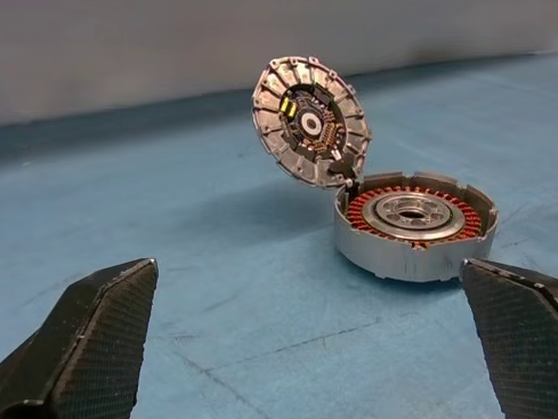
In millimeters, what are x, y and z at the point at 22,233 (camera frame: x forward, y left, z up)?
(316, 183, -17)

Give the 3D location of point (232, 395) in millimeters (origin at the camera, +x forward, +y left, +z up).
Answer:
(193, 21, -82)

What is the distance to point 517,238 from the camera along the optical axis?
0.302 metres

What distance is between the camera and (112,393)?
76mm

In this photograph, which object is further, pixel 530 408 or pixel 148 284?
pixel 148 284

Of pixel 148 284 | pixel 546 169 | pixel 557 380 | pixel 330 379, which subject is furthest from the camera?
pixel 546 169

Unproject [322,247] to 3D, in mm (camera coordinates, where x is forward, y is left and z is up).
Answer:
(296, -28, -25)

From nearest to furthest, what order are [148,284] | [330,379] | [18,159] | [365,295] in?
[148,284], [330,379], [365,295], [18,159]

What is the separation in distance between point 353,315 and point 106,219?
19.6 cm

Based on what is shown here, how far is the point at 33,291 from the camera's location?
0.849 ft

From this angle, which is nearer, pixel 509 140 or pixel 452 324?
pixel 452 324

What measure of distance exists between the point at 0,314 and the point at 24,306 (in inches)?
0.49

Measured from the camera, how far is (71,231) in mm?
318

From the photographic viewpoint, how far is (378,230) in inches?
10.35

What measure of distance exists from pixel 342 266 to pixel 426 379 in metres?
0.091

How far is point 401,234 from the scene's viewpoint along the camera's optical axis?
256mm

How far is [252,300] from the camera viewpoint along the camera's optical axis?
0.249 m

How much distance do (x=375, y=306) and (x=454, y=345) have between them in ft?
0.146

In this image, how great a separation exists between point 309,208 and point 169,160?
15.9 cm

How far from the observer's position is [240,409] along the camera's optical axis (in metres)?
0.187

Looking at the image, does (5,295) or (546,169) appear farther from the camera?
(546,169)

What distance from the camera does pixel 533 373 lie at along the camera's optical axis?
0.077 m

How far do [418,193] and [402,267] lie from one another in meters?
0.070
